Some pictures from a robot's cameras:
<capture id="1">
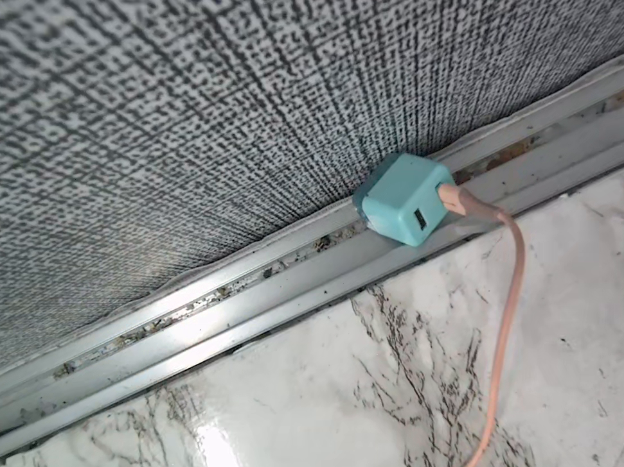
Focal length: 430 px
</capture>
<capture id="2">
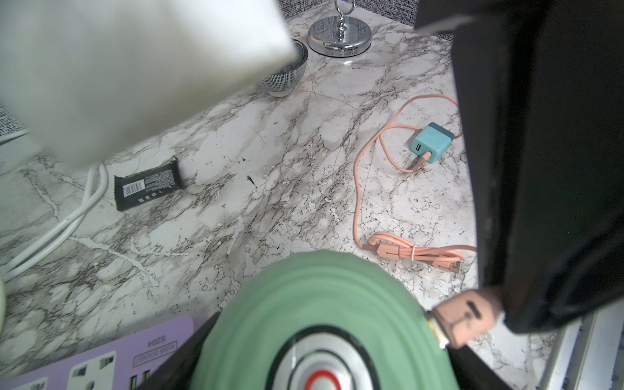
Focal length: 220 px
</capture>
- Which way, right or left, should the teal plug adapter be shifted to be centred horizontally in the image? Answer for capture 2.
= left
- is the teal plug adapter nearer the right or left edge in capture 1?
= right
